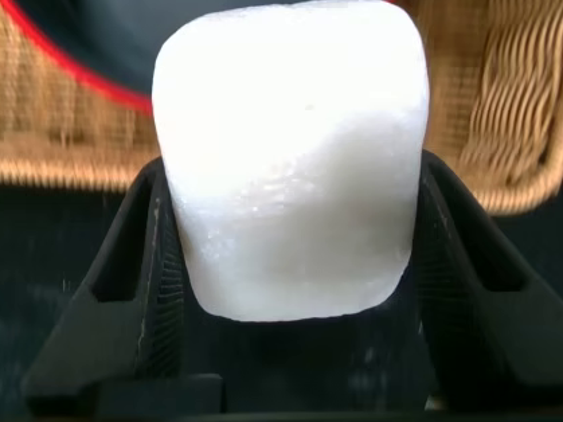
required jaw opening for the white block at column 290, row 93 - 5.5 centimeters
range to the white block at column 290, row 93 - 8.5 centimeters
